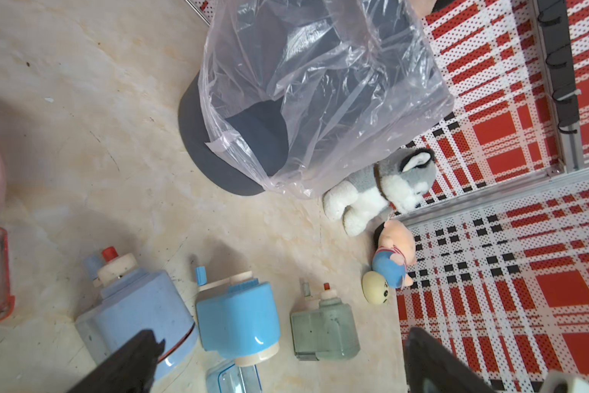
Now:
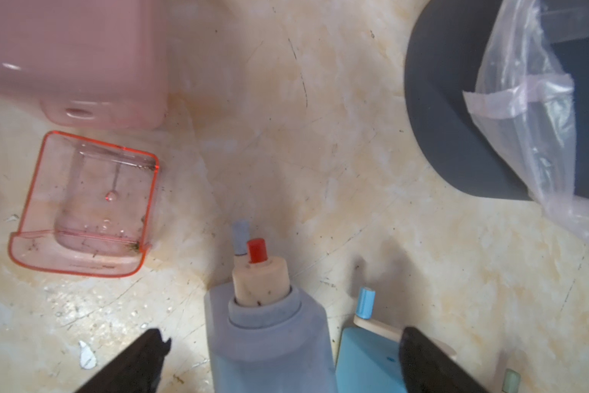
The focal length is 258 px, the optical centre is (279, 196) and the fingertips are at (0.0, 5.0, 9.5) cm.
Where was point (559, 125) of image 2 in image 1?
[244, 148]
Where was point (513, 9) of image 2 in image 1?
[205, 107]
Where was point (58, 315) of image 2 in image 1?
out of view
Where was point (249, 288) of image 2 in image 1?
[112, 271]
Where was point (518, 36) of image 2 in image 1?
[211, 117]
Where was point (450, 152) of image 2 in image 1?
[221, 174]
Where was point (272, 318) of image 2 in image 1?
[131, 279]
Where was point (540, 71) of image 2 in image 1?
[226, 129]
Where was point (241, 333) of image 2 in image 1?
[112, 296]
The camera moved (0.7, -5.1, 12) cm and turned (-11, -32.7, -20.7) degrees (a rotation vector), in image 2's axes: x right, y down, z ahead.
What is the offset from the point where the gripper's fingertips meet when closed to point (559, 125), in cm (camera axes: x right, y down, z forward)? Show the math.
In image 1: (244, 148)
Lens distortion: small
Corrected for the turn = (244, 148) rotated by (11, 32.7, 20.7) degrees = (434, 104)
Shift in x = 434 − 559 = -125 px
Pixels from centre = 434 − 279 = 155 px
Depth = (focal length × move right − pixels from centre × move ahead) / shift = (258 × 0.7 − 155 × 12) / (-125) = (180.6 − 1860) / (-125) = -1679.4 / (-125) = 13.4 cm
Right of the camera ≈ 14.6 cm
Down from the camera ≈ -3.5 cm
Offset = (right, down, depth) − fingertips = (14.6, -3.5, 13.4) − (0.0, 5.0, 9.5) = (14.6, -8.5, 3.9) cm
Would the fingertips close on that exact spot? no
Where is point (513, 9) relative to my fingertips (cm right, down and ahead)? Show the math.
In image 1: (205, 107)
Lens distortion: small
Corrected for the turn = (205, 107) rotated by (11, 32.7, 20.7) degrees = (406, 46)
Shift in x = 406 − 513 = -107 px
Pixels from centre = 406 − 279 = 127 px
Depth = (focal length × move right − pixels from centre × move ahead) / shift = (258 × 0.7 − 127 × 12) / (-107) = (180.6 − 1524) / (-107) = -1343.4 / (-107) = 12.6 cm
Right of the camera ≈ 11.5 cm
Down from the camera ≈ -8.6 cm
Offset = (right, down, depth) − fingertips = (11.5, -8.6, 12.6) − (0.0, 5.0, 9.5) = (11.5, -13.6, 3.1) cm
Would the fingertips close on that exact spot? no
